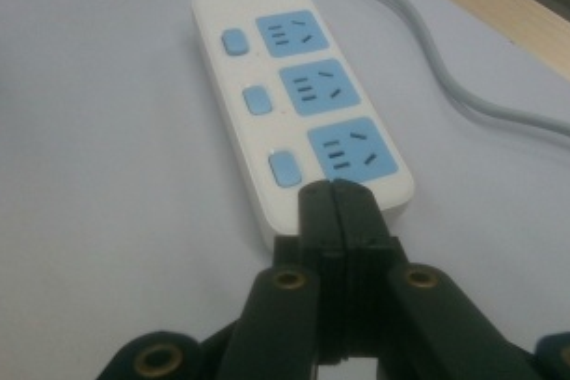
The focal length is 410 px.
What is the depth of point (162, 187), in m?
0.206
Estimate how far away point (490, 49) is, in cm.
28.3
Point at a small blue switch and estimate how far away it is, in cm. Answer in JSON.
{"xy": [233, 40], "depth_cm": 22.0}
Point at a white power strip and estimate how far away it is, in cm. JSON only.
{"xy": [306, 127], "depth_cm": 19.6}
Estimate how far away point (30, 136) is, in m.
0.214
